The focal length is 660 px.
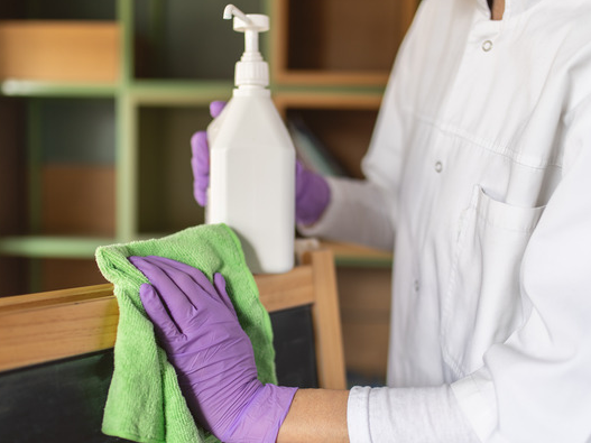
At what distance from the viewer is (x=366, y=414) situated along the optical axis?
66 centimetres

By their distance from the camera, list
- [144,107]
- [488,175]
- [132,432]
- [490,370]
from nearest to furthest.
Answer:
[132,432]
[490,370]
[488,175]
[144,107]

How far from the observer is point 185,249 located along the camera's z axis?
0.65m

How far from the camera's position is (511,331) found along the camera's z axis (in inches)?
32.3

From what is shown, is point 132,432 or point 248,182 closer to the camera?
point 132,432

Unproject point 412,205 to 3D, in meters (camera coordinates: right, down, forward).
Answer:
(0.19, -0.03, 1.10)

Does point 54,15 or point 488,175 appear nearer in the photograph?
point 488,175

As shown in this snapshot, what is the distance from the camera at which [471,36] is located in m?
0.98

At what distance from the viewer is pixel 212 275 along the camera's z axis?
26.0 inches

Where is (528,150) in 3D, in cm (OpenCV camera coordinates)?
(27, -8, 78)

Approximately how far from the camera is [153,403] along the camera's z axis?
0.56m

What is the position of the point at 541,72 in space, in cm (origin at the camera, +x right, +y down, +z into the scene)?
(30, -18, 81)

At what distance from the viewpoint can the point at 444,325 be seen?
924mm

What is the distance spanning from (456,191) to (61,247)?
1.38 metres

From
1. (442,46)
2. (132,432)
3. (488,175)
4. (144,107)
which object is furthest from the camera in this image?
(144,107)

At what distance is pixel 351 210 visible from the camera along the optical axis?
1.29m

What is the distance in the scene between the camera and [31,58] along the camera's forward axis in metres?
1.89

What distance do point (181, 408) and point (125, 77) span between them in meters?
1.47

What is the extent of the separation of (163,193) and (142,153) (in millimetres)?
179

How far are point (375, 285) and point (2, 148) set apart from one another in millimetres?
1262

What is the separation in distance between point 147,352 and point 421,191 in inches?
24.3

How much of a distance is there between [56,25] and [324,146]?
858mm

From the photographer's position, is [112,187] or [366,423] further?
[112,187]
